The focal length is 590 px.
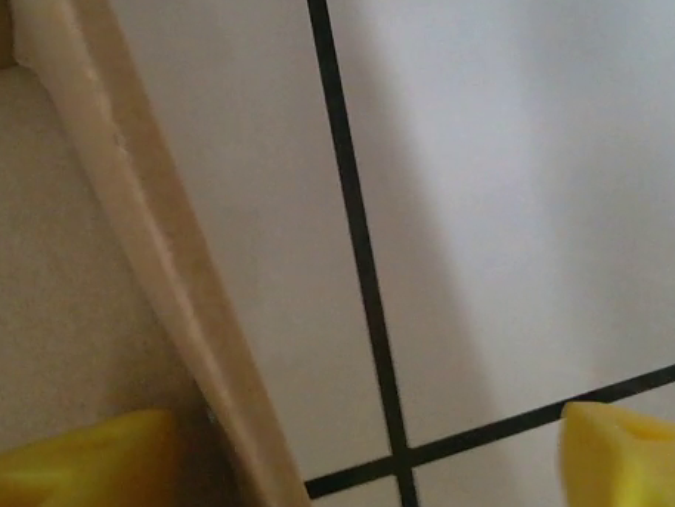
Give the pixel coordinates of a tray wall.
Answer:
[105, 157]

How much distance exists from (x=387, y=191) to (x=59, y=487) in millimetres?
76

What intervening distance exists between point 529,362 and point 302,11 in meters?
0.088

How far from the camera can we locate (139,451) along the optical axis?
3.27 inches

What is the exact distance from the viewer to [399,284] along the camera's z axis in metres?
0.119

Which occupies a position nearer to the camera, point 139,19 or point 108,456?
point 108,456

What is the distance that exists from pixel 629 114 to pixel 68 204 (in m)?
0.123

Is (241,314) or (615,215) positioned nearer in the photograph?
(241,314)

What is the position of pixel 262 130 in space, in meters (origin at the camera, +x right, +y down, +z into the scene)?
(-0.014, -0.024, 0.112)

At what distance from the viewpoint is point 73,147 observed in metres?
0.101

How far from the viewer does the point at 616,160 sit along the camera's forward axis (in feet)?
0.437

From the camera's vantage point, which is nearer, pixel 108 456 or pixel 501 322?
pixel 108 456

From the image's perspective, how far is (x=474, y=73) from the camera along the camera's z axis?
0.406ft

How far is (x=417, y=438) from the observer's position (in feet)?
0.392

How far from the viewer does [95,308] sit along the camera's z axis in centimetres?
10.3

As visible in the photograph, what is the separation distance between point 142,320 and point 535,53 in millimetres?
100

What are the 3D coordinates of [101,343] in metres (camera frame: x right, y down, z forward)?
(-0.041, 0.016, 0.103)

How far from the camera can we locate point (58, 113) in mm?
99
